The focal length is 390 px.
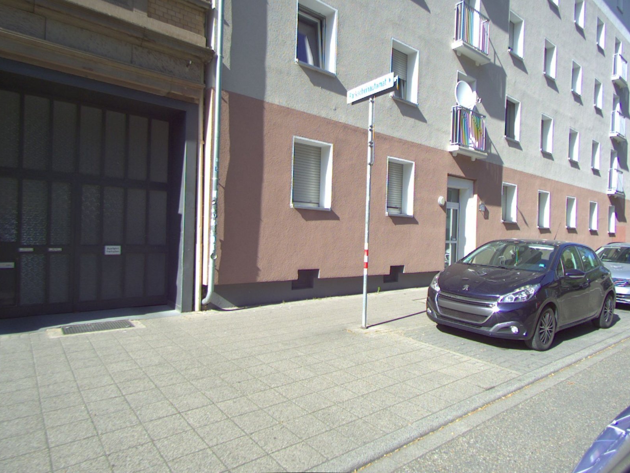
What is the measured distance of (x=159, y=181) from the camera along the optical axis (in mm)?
7059

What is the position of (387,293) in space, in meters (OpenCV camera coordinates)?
(1.72, 1.31, 9.36)

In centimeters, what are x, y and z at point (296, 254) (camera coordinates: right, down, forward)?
(-38, 35, 794)

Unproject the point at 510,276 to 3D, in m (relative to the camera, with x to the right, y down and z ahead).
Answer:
(2.73, 0.53, 5.52)

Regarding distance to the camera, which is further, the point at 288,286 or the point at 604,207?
the point at 604,207

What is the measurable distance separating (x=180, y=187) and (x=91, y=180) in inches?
54.8

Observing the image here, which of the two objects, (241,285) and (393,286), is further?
(393,286)

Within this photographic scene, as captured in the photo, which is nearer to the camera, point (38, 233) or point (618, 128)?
point (38, 233)

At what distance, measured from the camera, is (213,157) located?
6715mm

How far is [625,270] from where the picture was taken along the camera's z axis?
883 cm

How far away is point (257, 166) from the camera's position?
23.9 feet

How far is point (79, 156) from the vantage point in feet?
20.5

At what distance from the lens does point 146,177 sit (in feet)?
22.6

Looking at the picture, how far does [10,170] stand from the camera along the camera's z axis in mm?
5684

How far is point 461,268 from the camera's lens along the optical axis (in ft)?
20.2

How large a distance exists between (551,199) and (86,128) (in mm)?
16189

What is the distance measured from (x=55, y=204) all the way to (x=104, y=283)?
146 centimetres

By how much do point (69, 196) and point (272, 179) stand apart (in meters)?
3.43

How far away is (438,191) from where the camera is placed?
1092 centimetres

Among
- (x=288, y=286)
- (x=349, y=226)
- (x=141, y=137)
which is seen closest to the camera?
(x=141, y=137)

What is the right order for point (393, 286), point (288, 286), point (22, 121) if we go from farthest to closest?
point (393, 286)
point (288, 286)
point (22, 121)

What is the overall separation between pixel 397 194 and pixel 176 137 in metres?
5.76

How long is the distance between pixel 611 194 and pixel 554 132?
737 centimetres
